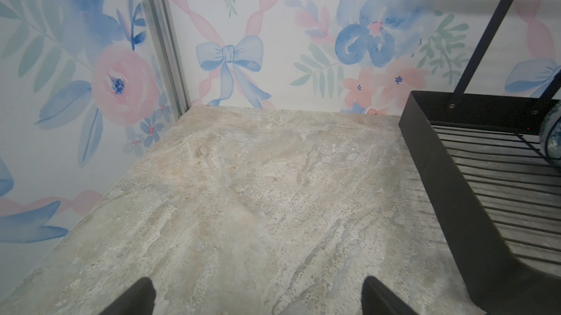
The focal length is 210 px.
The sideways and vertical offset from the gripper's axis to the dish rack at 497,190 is 29.9 centimeters to the right and 5.5 centimeters down.
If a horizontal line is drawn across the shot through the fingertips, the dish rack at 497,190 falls above it.
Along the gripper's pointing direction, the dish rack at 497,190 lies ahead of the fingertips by 15.8 centimeters.
